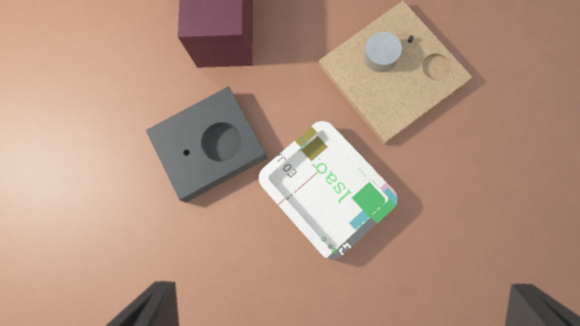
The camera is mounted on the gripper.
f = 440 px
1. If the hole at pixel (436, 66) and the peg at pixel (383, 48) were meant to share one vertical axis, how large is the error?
0.050m
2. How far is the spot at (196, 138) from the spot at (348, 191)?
0.142m
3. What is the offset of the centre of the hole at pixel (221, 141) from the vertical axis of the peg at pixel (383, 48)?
0.164m
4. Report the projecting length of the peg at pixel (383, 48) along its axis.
0.017m
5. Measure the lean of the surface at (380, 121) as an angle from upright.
90°
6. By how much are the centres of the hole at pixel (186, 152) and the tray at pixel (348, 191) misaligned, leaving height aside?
0.127m
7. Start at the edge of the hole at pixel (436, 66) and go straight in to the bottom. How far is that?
0.005m
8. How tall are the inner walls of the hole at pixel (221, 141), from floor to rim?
0.012m
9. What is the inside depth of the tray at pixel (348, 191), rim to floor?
0.011m
